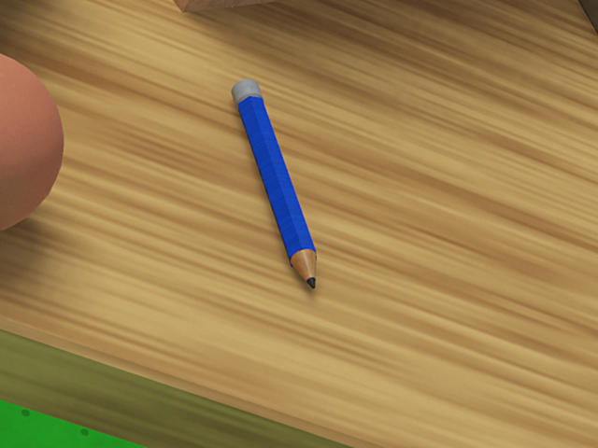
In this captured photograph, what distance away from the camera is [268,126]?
1.835 ft

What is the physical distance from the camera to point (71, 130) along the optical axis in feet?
1.743

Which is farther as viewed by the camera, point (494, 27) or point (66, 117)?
point (494, 27)

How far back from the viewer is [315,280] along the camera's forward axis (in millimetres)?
522

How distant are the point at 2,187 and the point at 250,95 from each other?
13.4 centimetres

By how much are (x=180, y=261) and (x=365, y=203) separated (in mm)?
81

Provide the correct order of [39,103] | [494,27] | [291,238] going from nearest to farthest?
1. [39,103]
2. [291,238]
3. [494,27]

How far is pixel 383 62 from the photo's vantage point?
629mm

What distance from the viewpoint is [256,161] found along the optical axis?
0.555 meters

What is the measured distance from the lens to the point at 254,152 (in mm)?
553

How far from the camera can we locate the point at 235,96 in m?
0.569

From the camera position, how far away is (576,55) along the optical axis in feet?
2.267

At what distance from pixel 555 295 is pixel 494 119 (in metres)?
0.085

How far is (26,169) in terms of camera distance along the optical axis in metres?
0.455

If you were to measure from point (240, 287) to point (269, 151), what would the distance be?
55 mm

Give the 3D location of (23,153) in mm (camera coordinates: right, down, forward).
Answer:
(-70, -18, 453)

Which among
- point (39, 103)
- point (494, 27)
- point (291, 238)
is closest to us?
point (39, 103)

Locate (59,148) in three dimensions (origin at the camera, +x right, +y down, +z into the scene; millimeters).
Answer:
(-63, -20, 466)

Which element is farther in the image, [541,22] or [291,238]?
[541,22]

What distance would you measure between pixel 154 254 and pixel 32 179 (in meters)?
0.061

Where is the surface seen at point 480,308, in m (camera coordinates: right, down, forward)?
(0.057, 0.026, 0.555)

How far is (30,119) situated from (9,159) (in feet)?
0.040
